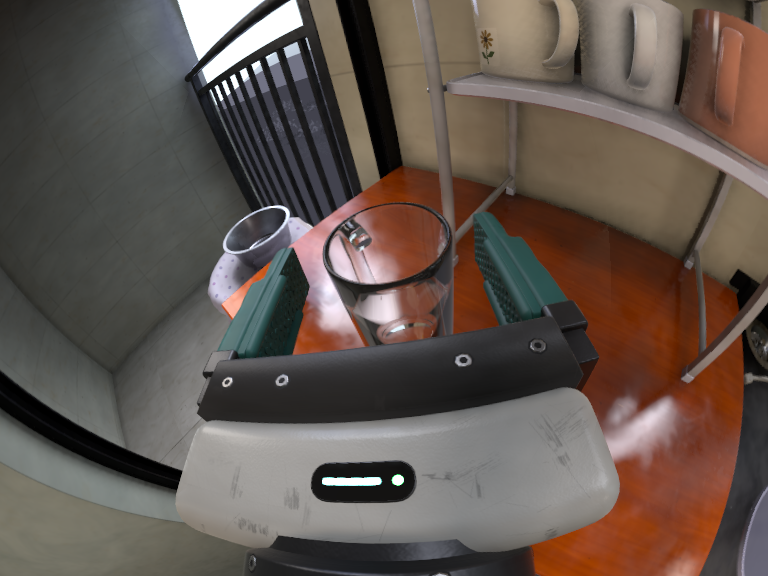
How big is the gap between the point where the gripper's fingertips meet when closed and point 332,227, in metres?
0.293

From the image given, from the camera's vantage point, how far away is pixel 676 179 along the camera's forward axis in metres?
0.206

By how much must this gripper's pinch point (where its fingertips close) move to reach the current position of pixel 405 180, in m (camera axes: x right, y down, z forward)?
(0.037, -0.169, 0.330)

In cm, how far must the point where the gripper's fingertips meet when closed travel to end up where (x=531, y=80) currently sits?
18.4

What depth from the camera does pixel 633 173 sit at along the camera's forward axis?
0.251m

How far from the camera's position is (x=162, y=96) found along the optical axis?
104.3 cm

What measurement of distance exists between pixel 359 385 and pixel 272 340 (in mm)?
66

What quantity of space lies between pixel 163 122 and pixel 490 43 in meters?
1.833

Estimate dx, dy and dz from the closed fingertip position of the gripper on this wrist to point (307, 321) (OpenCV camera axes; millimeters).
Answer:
(-85, 56, 158)

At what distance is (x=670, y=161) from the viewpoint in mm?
200

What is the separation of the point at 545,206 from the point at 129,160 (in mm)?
1916

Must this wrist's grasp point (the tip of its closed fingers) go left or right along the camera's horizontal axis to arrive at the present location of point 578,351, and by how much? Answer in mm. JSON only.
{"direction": "right", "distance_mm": 52}

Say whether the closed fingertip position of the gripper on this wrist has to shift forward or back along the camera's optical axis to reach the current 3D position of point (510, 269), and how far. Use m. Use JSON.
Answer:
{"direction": "back", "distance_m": 0.055}

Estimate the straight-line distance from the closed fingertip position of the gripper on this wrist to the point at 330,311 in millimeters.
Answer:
178

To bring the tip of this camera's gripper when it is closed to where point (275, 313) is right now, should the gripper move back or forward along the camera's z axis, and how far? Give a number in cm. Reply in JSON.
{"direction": "back", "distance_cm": 3.5}

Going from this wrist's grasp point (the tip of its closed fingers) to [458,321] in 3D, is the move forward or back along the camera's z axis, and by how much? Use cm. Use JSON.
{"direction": "forward", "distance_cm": 12.1}

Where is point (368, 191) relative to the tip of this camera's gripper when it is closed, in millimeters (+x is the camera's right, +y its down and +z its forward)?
(-27, -147, 327)

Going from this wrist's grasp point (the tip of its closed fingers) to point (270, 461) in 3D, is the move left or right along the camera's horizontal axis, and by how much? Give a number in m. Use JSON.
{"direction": "left", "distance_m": 0.024}

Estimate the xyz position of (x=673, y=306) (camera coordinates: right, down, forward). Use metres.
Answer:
(0.335, 0.021, 0.214)

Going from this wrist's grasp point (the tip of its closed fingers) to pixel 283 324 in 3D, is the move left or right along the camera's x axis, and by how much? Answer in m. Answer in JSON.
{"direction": "left", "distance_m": 0.046}
